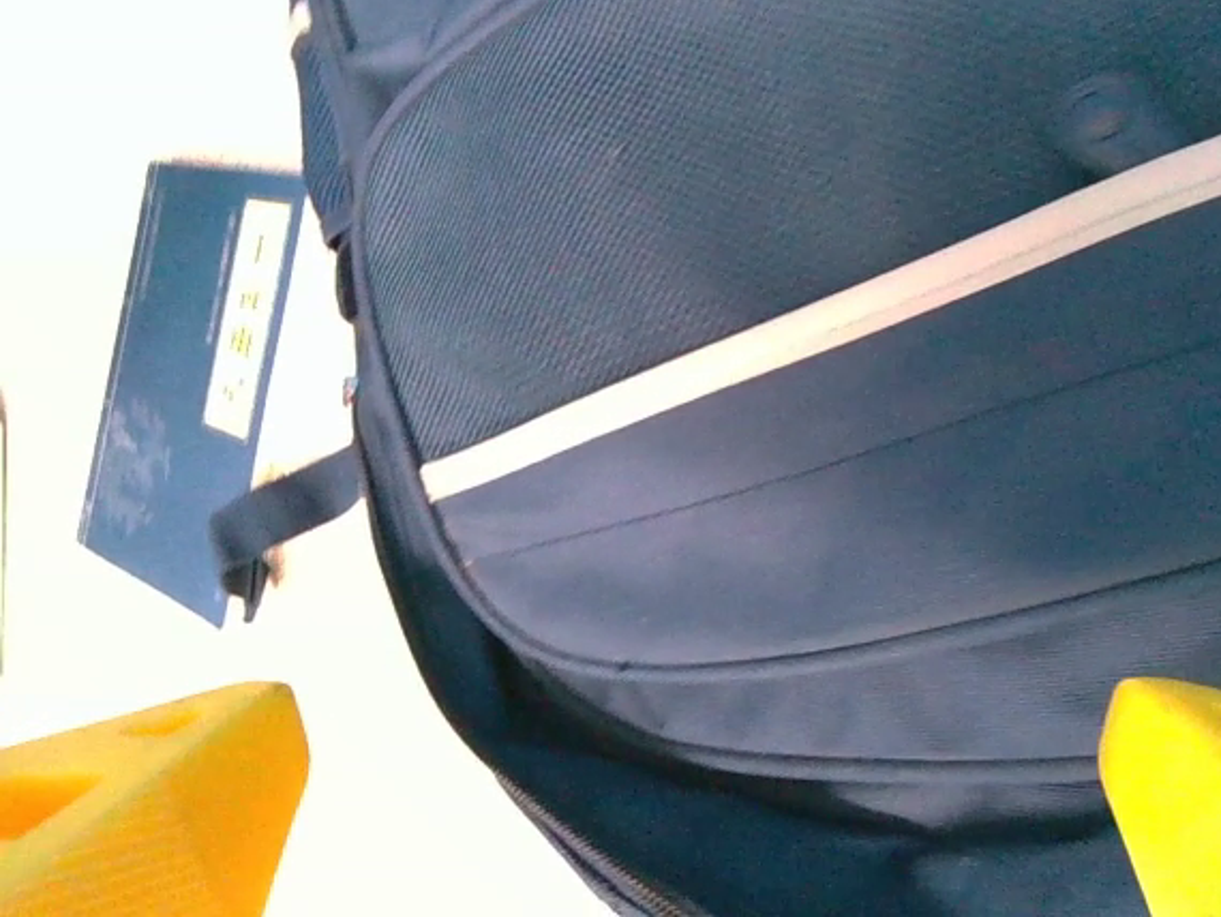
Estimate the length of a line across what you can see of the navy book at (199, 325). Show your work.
Real size ≈ 18.9 cm
Opposite edges: (150, 583), (229, 171)
Size in pixels = sqrt((229 - 150)^2 + (583 - 171)^2) = 420 px
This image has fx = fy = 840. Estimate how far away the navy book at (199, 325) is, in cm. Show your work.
Distance = focal length * real size / size in pixels = 840 * 18.9 / 420 = 37.8 cm
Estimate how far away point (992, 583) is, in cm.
14.8
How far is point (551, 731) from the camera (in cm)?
21.9
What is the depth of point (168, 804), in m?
0.07
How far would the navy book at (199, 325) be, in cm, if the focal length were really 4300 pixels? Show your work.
Distance = focal length * real size / size in pixels = 4300 * 18.9 / 420 = 193.5 cm
